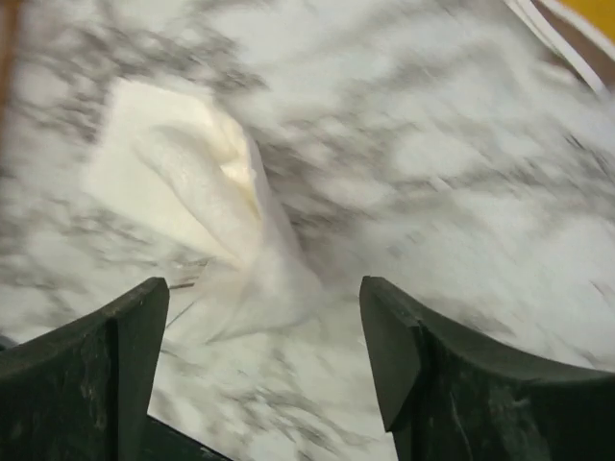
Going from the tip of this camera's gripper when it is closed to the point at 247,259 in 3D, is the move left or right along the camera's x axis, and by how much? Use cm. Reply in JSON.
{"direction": "left", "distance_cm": 4.0}

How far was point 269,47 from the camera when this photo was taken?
402 mm

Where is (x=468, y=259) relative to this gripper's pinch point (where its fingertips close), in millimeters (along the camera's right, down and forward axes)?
(142, 4, 187)

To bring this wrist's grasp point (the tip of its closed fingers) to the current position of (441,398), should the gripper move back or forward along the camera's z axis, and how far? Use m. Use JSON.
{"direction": "back", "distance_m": 0.069}

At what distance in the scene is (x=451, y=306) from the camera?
34.0 cm

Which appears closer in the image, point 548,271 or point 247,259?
point 548,271

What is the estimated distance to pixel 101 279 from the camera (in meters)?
0.488

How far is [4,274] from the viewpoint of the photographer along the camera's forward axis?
22.09 inches

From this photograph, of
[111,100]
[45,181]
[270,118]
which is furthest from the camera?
[45,181]

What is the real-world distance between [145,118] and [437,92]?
31.2 centimetres

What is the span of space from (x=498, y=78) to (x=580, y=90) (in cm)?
5.6

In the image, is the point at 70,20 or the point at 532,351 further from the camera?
the point at 70,20

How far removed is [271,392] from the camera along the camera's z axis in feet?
1.316

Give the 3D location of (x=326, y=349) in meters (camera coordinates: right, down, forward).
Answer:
(0.016, 0.108, 0.380)

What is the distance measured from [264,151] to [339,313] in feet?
0.555

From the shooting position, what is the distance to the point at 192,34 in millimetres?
436

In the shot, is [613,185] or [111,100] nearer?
[613,185]

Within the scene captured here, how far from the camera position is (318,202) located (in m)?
0.383

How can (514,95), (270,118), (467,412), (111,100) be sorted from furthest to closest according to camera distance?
(111,100)
(270,118)
(514,95)
(467,412)

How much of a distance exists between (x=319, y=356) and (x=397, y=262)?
0.370 feet

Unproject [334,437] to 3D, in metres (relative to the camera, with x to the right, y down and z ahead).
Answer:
(0.024, 0.188, 0.377)

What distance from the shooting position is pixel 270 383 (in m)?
0.401

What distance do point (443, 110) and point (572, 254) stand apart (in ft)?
0.473

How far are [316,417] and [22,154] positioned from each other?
0.511 m

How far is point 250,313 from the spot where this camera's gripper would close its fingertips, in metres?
0.254

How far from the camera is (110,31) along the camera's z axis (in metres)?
0.482

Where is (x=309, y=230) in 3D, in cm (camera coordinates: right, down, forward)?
(0.1, 0.0, 38.6)
